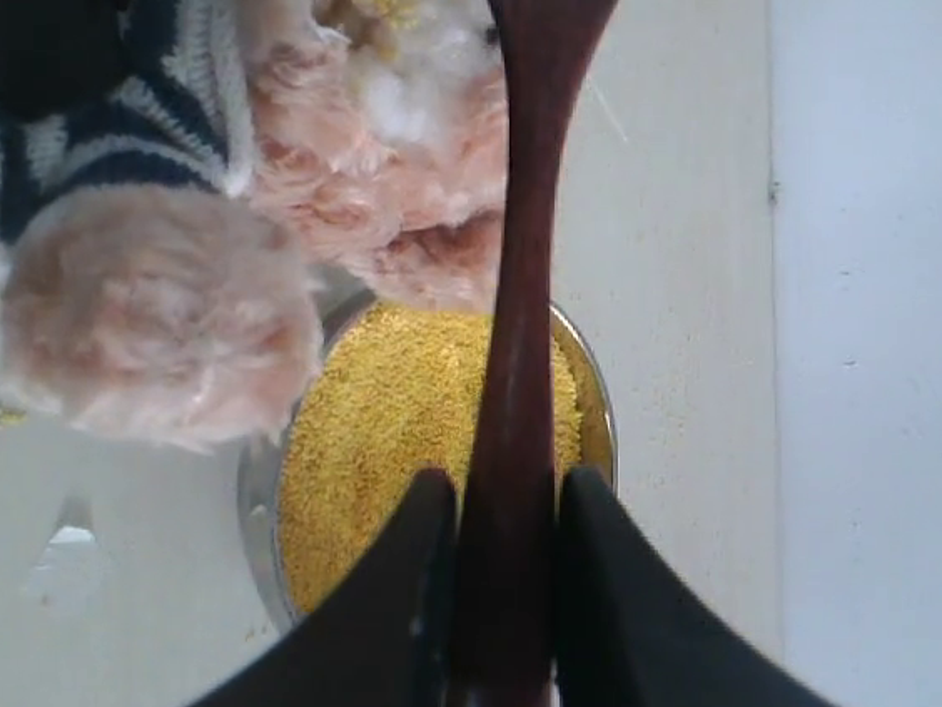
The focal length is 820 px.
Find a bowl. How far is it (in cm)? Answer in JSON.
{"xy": [264, 457], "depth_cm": 23.2}
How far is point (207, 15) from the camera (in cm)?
15.9
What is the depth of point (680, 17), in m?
0.462
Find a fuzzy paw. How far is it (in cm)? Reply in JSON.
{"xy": [159, 318], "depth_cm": 12.1}
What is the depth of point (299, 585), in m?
0.244
